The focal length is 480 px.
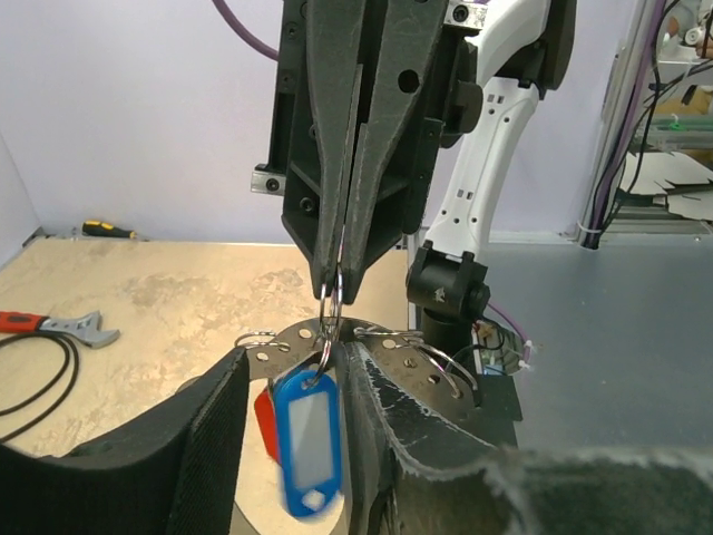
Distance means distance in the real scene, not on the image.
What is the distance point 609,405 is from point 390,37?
1.714ft

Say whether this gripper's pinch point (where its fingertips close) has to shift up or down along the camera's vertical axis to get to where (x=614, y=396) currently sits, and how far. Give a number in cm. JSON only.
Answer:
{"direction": "down", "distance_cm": 12.0}

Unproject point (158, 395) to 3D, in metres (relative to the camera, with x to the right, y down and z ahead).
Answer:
(-0.243, 0.156, 0.569)

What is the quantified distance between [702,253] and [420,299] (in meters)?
0.54

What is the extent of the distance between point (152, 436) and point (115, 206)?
3.102ft

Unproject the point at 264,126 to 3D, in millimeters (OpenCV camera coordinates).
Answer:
(-152, -231, 779)

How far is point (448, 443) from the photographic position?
0.08 meters

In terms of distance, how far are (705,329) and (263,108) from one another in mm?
699

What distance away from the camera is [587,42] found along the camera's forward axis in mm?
669

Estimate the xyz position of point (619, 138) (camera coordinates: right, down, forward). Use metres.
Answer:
(0.378, -0.185, 0.713)

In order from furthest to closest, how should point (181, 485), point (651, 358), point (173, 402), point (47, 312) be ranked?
point (47, 312)
point (651, 358)
point (173, 402)
point (181, 485)

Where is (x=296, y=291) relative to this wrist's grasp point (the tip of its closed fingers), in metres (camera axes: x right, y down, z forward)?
(-0.076, 0.012, 0.589)

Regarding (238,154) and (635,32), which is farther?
(238,154)

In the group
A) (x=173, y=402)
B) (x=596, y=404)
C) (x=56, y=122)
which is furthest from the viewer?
(x=56, y=122)

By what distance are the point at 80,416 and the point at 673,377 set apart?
2.296 ft

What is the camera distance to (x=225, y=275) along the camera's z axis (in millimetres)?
772

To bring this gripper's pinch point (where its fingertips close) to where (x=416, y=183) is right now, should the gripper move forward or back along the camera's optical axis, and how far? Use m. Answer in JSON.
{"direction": "forward", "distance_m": 0.053}

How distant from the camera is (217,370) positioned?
113 mm

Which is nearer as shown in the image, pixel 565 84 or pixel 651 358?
pixel 651 358

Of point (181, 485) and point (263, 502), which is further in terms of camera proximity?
point (263, 502)

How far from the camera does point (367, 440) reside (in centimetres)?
7.8

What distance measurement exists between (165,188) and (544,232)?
0.68 meters

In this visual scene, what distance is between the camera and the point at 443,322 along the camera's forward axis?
0.57 meters

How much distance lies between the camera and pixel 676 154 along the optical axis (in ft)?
3.45

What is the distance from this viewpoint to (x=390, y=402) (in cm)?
9.7

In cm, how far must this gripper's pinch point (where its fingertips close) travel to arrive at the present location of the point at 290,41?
11.6

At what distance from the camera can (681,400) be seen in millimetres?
551
